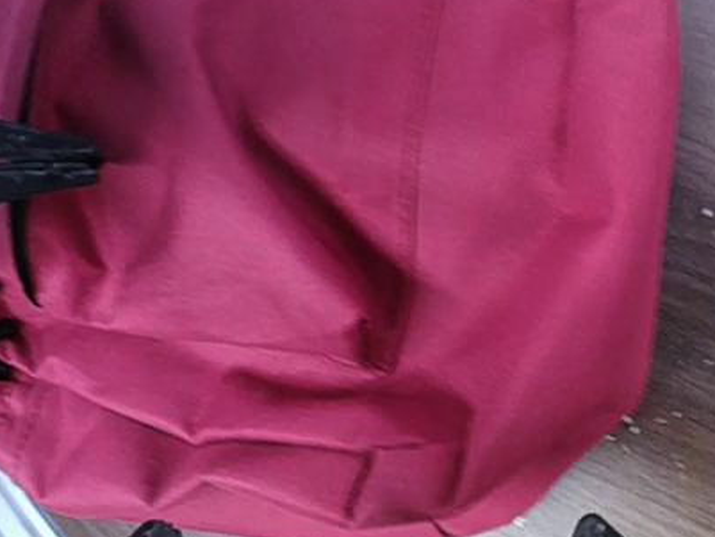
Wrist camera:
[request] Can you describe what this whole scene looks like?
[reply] A large piece of red fabric with stitched seams and many creases fills most of the view. It lies on a brown, wood-look surface scattered with small pale specks. Dark gripper-like parts poke in at the left and along the bottom edge.
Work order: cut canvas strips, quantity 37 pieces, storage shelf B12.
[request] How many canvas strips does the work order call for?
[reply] The work order calls for 37 pieces.
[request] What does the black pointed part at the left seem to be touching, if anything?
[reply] Apparently the red cloth
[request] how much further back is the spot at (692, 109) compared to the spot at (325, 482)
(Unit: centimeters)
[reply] 4.5 centimeters
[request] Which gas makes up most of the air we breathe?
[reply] Nitrogen
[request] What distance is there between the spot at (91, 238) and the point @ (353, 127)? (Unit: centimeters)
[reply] 9.9 centimeters
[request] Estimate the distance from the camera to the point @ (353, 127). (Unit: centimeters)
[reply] 15.0 centimeters
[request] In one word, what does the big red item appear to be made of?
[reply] Fabric
